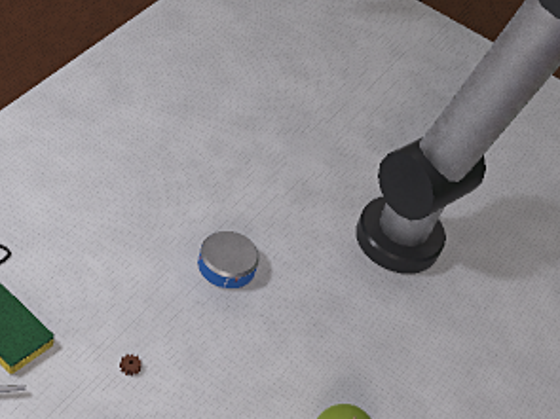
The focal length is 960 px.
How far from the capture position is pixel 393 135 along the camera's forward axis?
1658mm

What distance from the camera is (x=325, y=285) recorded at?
140.5cm

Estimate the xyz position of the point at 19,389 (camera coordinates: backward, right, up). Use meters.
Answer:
(-1.162, -0.323, -0.224)

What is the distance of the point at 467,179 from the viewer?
136.0 centimetres

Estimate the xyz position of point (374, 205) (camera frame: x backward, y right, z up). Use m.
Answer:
(-1.487, 0.145, 0.005)

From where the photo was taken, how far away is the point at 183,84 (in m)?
1.626

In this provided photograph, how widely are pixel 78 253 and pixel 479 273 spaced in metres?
0.609

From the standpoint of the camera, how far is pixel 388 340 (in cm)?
136.4

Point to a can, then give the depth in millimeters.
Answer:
[228,260], 1350 millimeters

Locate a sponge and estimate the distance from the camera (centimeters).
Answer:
[4, 328], 120.4 centimeters

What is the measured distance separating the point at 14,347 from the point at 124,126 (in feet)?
1.534

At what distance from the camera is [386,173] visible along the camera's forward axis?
1374mm

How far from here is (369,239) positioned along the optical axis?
144.1 centimetres

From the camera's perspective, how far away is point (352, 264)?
1.444 m
